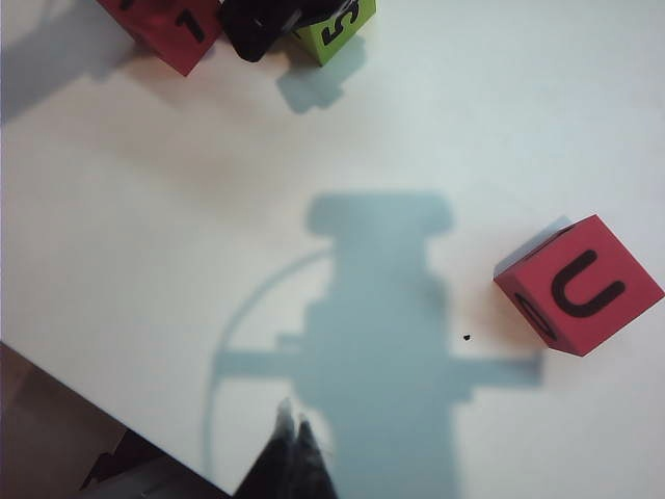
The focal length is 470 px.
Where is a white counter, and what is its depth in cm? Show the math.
Pixel: (186, 207)
Edge pixels: (334, 58), (334, 478)
Size in the image = 478 − 58 = 420 px
Real size ≈ 26.4 cm
Distance from the camera = focal length × real size ÷ size in the image = 470 × 26.4 ÷ 420 = 29.5 cm
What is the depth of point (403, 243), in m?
0.29
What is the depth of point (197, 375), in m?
0.30
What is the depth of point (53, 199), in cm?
32.6
